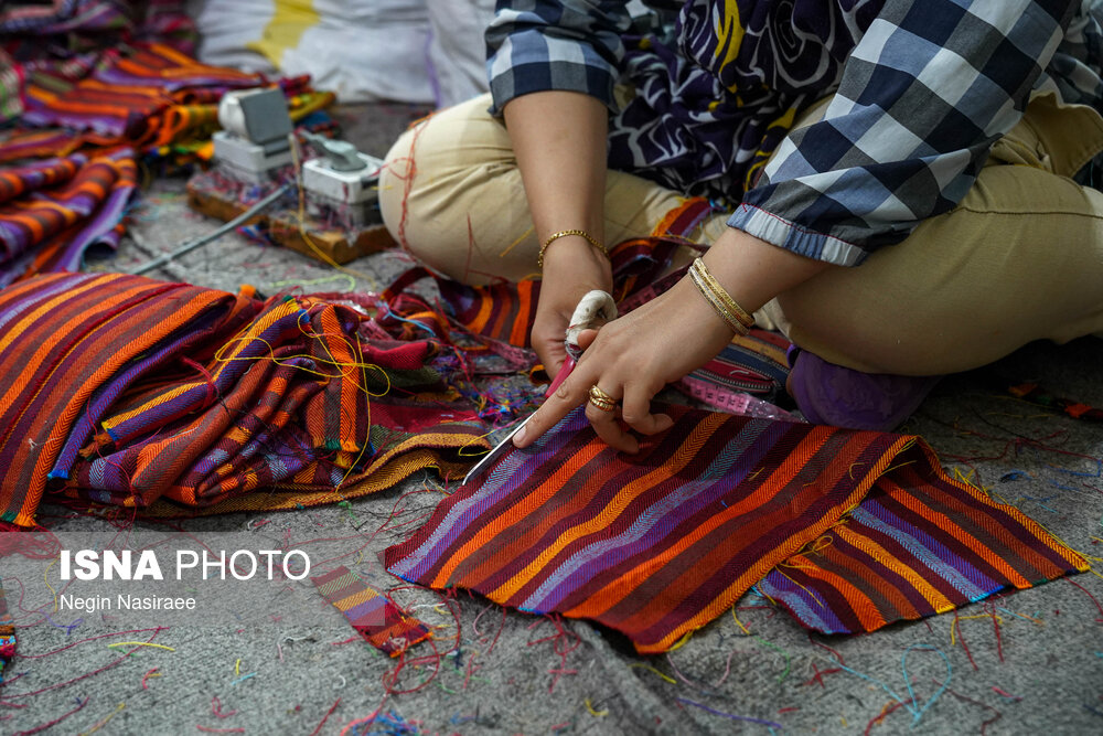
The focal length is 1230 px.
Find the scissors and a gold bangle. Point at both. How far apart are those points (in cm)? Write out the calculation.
Scissors: pixel (580, 320), depth ≈ 102.9 cm
Gold bangle: pixel (565, 235), depth ≈ 111.8 cm
Gap across the image ≈ 8.1 cm
Depth gap = 111.8 − 102.9 = 8.9 cm
Straight-line distance = √(gap across the image² + depth gap²) = √(8.1² + 8.9²) = 12.0 cm
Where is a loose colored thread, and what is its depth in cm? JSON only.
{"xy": [139, 644], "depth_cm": 92.5}
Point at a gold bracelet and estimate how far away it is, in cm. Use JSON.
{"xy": [720, 299], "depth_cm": 96.2}
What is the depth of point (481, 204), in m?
1.277
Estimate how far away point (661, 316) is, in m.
0.972
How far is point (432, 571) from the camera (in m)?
0.971
